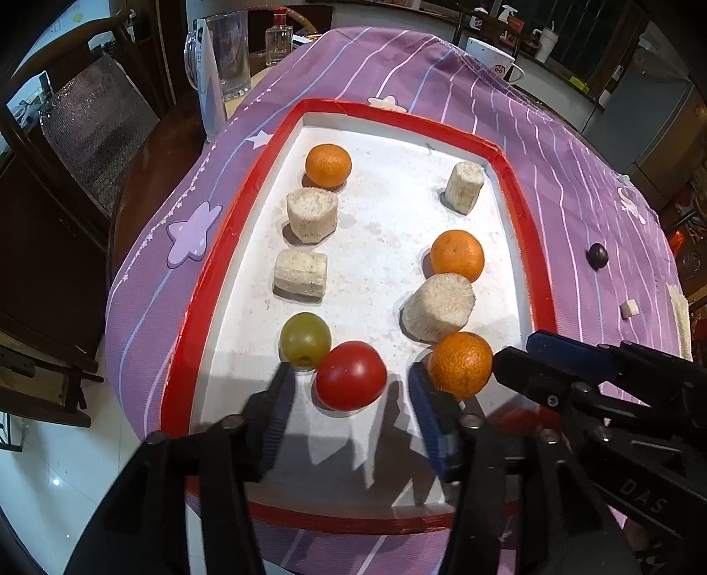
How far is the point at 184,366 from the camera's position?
0.360 feet

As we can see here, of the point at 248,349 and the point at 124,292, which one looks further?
the point at 124,292

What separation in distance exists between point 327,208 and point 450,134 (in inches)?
6.59

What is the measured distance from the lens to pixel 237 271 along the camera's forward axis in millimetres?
155

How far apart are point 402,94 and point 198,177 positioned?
0.26 meters

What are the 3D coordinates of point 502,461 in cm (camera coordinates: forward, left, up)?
(5.6, -4.1, -4.4)

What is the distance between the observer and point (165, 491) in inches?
1.72

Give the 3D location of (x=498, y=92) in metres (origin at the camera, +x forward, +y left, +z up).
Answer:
(0.372, -0.298, 0.419)

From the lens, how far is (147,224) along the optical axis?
190mm

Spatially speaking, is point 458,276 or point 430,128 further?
point 430,128

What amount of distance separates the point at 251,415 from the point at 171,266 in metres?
0.15

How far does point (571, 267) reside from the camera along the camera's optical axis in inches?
7.98

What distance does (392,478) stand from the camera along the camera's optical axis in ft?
0.39

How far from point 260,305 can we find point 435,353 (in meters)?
0.10

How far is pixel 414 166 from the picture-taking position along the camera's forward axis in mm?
217

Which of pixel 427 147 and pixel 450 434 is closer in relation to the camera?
pixel 450 434

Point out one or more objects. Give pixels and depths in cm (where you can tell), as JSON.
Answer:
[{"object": "grape", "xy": [304, 339], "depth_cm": 12.2}, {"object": "tomato", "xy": [351, 375], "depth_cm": 11.2}, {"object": "white cartoon mug", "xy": [490, 59]}, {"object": "mandarin", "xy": [458, 363], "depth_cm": 11.5}, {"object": "tray", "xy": [513, 188], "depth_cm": 19.5}]

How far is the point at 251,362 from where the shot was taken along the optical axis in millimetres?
136
